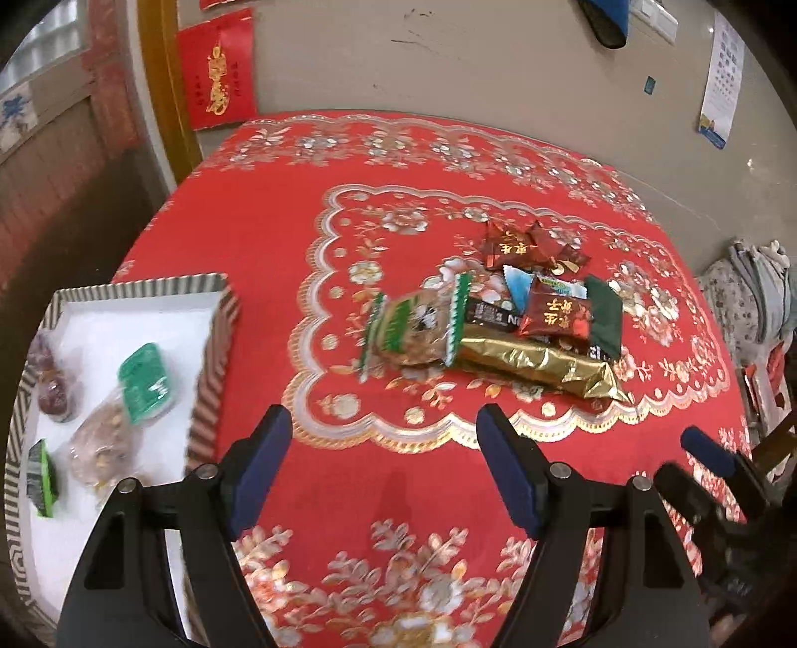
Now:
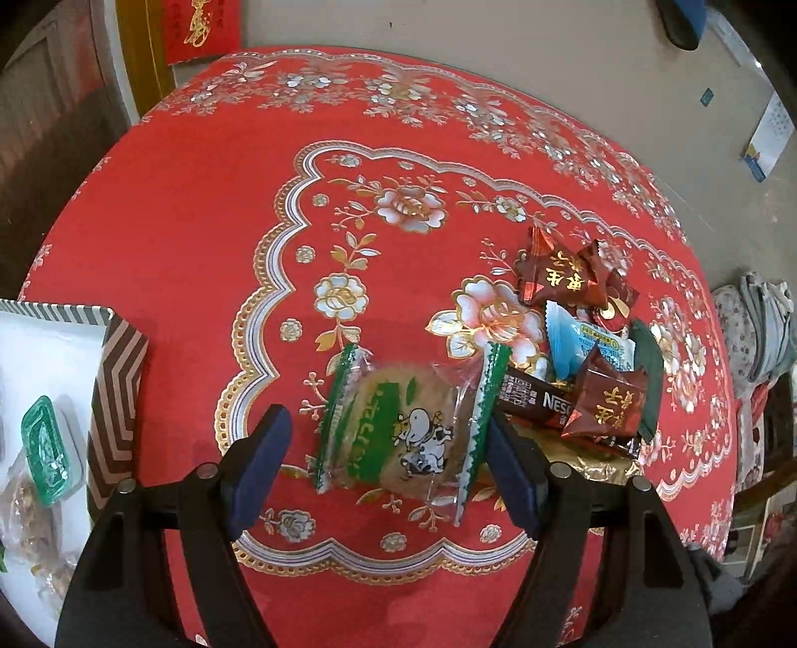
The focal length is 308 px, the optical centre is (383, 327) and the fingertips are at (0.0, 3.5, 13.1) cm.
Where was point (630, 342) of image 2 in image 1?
[581, 287]
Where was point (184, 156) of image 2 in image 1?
[240, 200]
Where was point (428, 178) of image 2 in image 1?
[414, 202]
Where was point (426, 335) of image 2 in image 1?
[421, 289]
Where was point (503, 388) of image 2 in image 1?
[476, 310]
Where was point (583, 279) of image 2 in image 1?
[526, 245]
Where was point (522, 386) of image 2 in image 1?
[490, 309]
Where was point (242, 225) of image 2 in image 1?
[293, 239]
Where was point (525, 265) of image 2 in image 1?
[485, 245]
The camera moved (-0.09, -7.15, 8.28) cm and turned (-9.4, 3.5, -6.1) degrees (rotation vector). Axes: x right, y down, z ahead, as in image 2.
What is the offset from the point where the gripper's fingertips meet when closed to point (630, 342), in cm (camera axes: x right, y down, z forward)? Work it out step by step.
Match in image 1: (581, 287)
Lens distortion: too large to triangulate
Depth ≈ 16.8 cm
Right of the camera ≈ 17.8 cm
Down from the camera ≈ 1.1 cm
Offset = (right, down, depth) - fingertips = (17.8, 1.1, 16.8) - (0.0, 3.5, 13.1) = (17.8, -2.4, 3.7) cm
Between the fingers? no
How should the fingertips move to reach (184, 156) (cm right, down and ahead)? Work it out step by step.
Match in image 1: (240, 200)
Lens distortion: too large to triangulate
Depth ≈ 18.2 cm
Right of the camera ≈ -16.1 cm
Down from the camera ≈ -13.8 cm
Offset = (right, down, depth) - fingertips = (-16.1, -13.8, 18.2) - (0.0, 3.5, 13.1) = (-16.1, -17.3, 5.1) cm
Between the fingers? no
